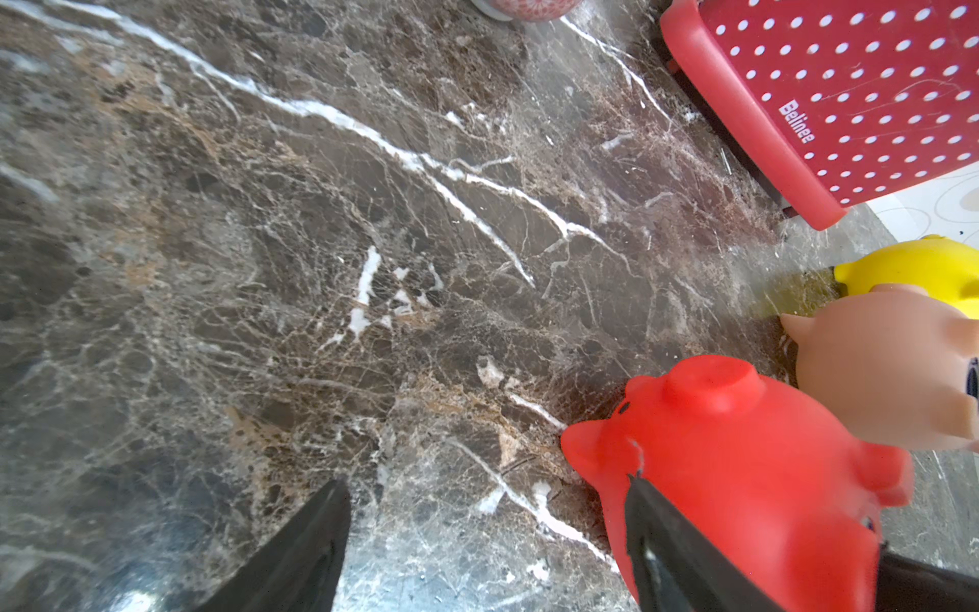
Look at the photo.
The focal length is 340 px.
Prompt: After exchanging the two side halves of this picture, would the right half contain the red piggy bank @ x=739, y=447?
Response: No

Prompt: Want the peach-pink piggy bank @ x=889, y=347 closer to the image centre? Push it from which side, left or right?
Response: Right

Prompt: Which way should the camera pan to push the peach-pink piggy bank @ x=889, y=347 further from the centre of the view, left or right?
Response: Left

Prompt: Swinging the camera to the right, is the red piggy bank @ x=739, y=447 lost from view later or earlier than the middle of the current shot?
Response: Later

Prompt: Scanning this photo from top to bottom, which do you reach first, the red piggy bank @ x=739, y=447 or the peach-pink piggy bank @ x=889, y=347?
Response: The peach-pink piggy bank

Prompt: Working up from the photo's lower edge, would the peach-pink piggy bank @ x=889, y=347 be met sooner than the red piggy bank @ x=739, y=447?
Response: No

